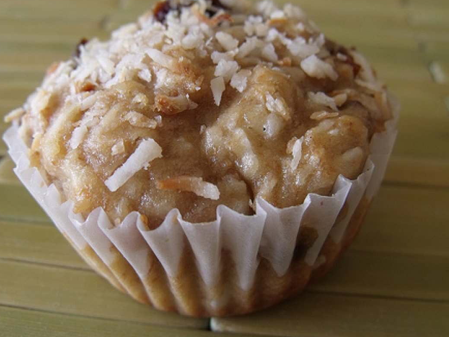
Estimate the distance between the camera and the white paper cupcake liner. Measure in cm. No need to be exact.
14 centimetres

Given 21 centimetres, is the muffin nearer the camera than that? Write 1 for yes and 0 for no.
1

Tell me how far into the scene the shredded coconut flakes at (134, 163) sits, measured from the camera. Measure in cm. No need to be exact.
14 centimetres

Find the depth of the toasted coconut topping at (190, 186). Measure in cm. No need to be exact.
14 centimetres

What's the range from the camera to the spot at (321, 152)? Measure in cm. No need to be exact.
14 centimetres

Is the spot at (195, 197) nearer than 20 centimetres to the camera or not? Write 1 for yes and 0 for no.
1

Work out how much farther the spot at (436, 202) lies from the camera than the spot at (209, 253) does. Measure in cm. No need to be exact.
4 centimetres

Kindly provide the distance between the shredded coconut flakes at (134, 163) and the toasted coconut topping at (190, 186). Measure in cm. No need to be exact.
1 centimetre

